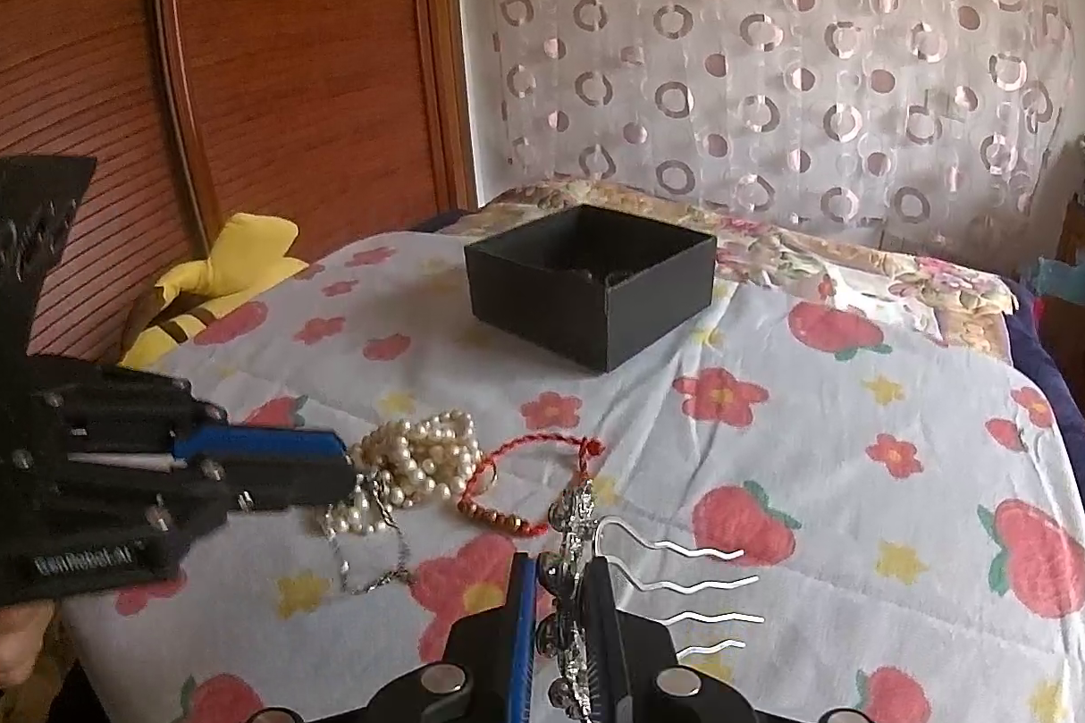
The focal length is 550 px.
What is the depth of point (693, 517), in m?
0.240
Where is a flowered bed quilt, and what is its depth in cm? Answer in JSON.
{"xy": [887, 474], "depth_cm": 25.2}
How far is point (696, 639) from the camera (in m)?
0.194
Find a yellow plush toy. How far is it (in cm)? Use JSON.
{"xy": [247, 260], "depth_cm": 67.5}
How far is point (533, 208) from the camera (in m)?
1.314
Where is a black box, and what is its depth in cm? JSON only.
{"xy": [589, 284], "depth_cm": 29.5}
